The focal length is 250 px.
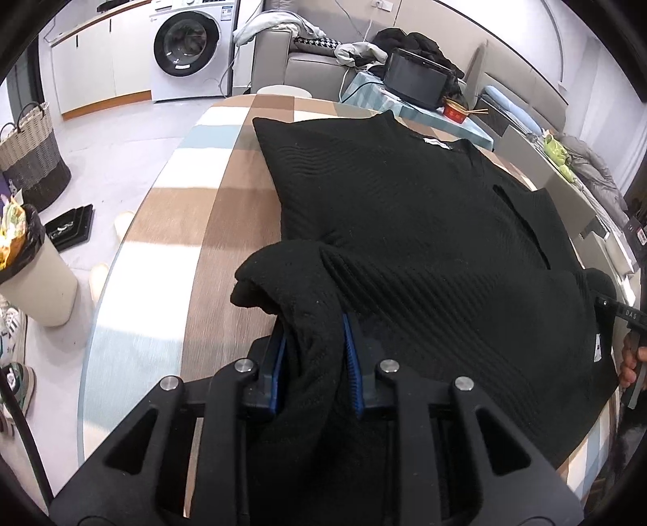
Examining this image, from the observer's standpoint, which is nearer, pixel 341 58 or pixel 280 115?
pixel 280 115

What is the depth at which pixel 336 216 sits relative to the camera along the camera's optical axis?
0.569ft

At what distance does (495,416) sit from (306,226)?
0.146 metres

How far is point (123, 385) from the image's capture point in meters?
0.096

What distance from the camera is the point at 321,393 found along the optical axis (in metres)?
0.083

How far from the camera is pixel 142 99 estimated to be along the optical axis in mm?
1381

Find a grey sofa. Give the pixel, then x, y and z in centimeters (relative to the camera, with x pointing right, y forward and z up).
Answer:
[307, 61], at (-4.6, 118.6, 121.6)

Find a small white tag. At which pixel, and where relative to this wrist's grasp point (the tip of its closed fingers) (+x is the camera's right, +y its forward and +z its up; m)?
(435, 142), offset (0.191, 0.202, 0.218)

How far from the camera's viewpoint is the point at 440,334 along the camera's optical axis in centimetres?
13.9

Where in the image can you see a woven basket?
[32,158]

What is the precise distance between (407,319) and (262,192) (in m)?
0.151

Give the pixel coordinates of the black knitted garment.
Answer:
(404, 227)

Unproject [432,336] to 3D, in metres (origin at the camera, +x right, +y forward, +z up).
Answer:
(0.073, 0.138, -0.049)

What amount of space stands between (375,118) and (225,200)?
24.3cm

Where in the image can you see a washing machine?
(188,45)

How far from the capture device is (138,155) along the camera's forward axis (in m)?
0.958

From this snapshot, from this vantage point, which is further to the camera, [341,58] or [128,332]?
[341,58]

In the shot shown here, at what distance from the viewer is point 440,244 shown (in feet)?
0.606

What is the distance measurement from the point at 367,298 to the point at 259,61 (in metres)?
1.649

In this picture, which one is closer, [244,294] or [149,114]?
[244,294]

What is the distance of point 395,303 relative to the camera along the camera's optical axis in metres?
0.142

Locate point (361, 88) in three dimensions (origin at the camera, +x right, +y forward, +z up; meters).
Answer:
(0.241, 1.073, 0.891)
